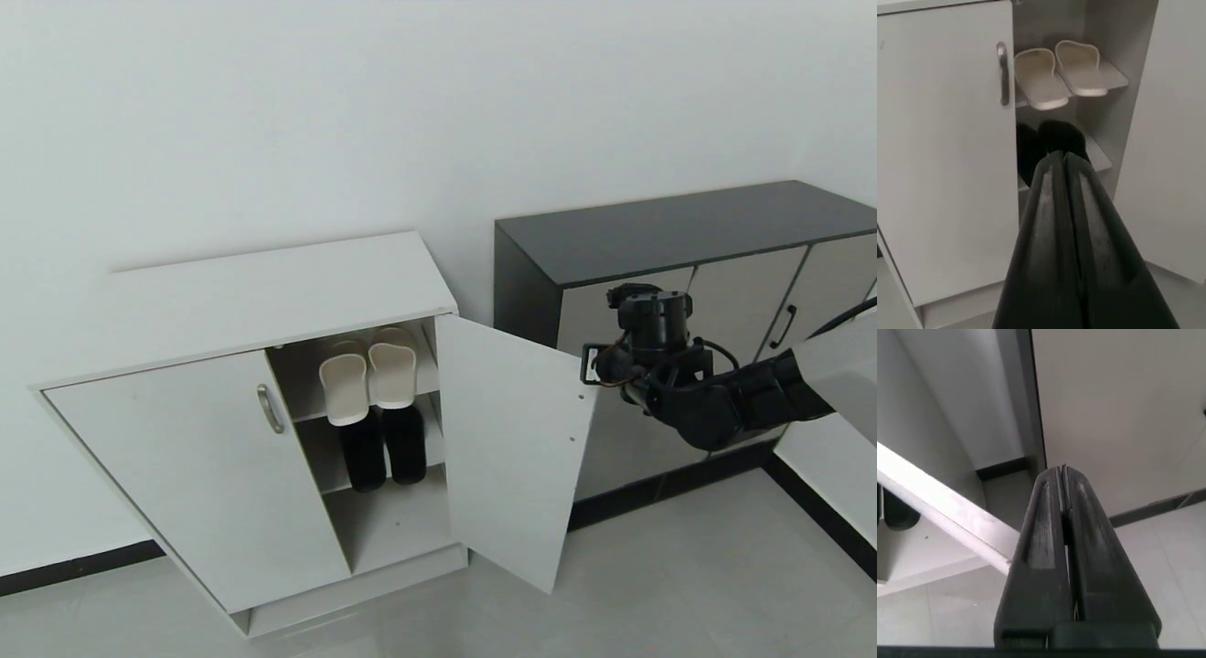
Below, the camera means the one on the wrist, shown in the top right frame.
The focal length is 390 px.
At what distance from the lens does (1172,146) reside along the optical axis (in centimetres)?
67.1

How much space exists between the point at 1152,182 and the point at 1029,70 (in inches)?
12.16

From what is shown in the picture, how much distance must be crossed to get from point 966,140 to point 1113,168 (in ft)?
1.234

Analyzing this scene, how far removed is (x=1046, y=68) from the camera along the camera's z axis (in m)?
0.669

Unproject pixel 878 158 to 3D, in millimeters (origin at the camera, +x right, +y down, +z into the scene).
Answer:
(-217, -8, 511)

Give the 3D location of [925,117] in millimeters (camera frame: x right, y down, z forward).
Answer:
(-150, -61, 499)

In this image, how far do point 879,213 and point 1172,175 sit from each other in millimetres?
501

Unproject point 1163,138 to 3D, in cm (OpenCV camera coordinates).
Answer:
(20.7, -4.4, 66.9)

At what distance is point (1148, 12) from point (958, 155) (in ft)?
1.143

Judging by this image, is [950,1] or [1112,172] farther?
[1112,172]

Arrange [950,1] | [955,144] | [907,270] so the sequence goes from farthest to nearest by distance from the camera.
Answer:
[907,270], [955,144], [950,1]

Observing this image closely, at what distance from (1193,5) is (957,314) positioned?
0.787m

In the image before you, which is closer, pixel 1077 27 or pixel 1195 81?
pixel 1195 81

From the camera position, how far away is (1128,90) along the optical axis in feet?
2.265

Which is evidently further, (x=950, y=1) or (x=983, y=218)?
(x=983, y=218)

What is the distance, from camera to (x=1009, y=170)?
617mm

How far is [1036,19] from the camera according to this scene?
2.519 ft

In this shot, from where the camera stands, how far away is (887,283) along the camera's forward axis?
3.152ft

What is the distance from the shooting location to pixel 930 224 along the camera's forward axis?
62.9cm

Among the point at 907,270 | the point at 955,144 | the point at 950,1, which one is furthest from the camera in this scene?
the point at 907,270

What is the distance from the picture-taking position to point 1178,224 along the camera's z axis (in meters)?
0.771

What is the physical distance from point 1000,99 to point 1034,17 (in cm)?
31.3

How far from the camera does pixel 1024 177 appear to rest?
772 millimetres
